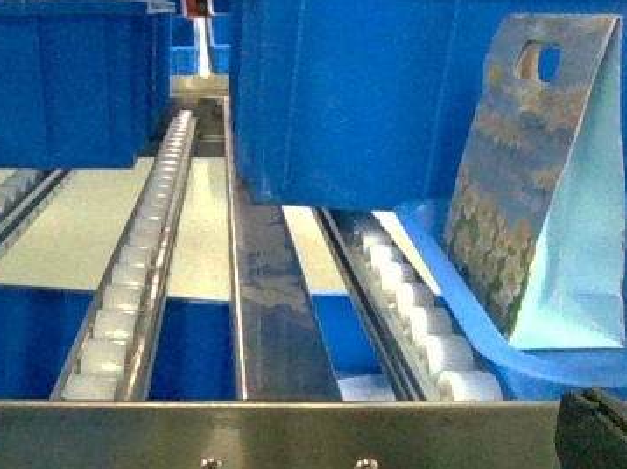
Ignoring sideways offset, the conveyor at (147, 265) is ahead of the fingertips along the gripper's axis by 0.328 metres.
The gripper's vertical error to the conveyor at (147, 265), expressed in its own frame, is 0.172 metres down.
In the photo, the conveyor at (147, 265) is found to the left of the gripper.
